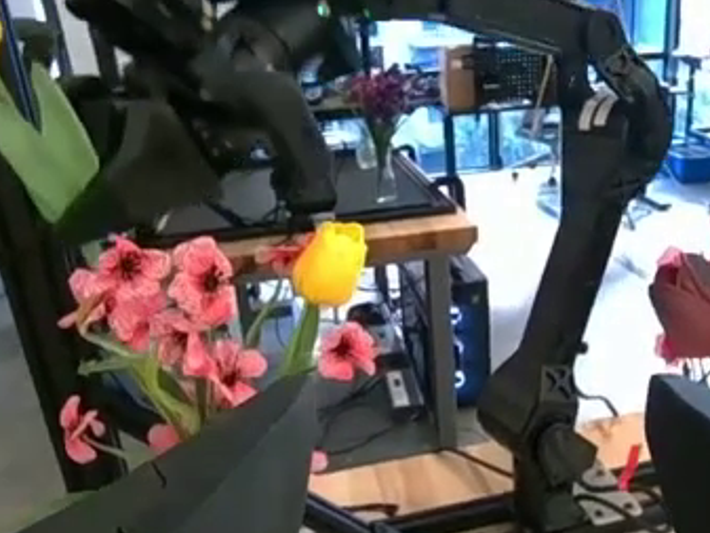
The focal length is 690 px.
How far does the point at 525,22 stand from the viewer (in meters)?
0.478

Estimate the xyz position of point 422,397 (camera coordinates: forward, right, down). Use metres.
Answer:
(1.963, 0.199, 0.377)

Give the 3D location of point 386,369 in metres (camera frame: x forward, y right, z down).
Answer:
(2.153, 0.105, 0.325)

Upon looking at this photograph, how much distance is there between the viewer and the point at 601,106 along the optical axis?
1.668ft

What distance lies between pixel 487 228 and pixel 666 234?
101.3 centimetres

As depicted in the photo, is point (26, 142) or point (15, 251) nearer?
point (26, 142)

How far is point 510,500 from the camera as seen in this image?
0.637 metres

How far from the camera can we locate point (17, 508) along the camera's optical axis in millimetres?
2061

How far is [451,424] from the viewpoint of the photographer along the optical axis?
1.771 metres

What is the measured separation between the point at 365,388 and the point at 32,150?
1864mm

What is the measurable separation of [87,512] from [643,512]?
643mm

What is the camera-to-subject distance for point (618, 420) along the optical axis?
76.0 centimetres

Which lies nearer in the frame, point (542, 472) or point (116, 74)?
point (116, 74)

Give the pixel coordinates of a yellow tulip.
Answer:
(325, 255)

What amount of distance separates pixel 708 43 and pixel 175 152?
5.357m

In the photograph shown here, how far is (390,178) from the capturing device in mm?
1950

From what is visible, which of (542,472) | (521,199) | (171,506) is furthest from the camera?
(521,199)

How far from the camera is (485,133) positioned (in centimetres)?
455.1
